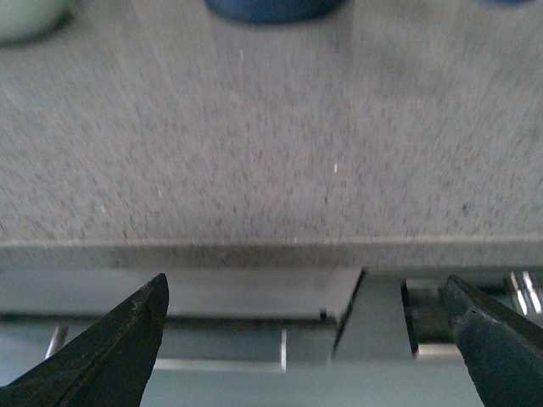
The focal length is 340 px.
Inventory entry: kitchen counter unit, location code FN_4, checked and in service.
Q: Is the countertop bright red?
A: No, it's speckled grey.
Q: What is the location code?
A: FN_4
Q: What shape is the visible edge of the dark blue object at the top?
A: Its visible edge is curved, like part of a circle.
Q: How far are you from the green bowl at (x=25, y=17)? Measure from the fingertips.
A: Around 35.6 centimeters to the green bowl at (x=25, y=17).
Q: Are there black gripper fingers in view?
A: Yes, at the lower left and right.
